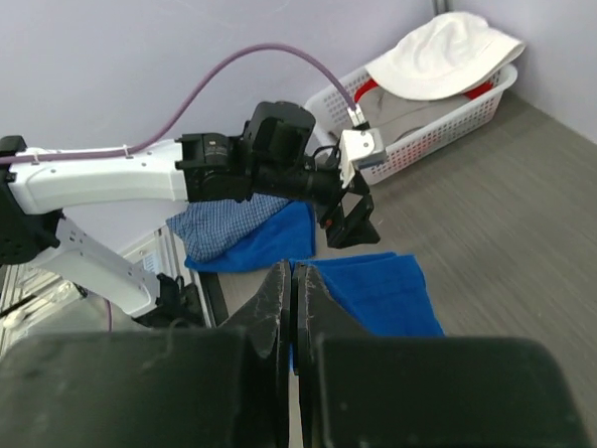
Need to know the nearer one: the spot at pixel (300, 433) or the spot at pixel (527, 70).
The spot at pixel (300, 433).
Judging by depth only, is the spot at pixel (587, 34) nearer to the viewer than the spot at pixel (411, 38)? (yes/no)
Yes.
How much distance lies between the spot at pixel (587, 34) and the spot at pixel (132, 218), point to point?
925 millimeters.
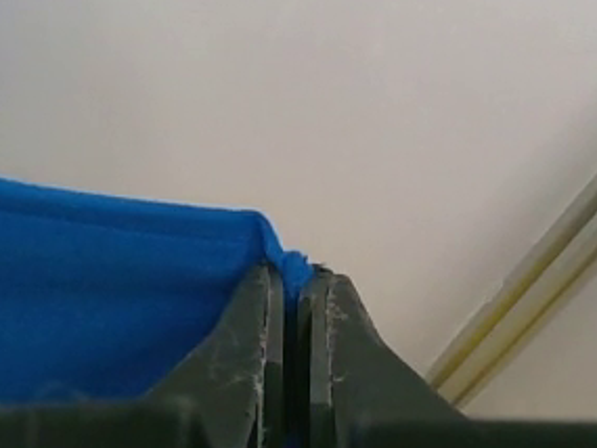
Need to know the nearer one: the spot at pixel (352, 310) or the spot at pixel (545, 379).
The spot at pixel (352, 310).
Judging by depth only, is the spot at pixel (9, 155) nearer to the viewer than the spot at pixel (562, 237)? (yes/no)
Yes.
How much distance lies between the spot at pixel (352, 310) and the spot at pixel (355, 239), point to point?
390 millimeters.
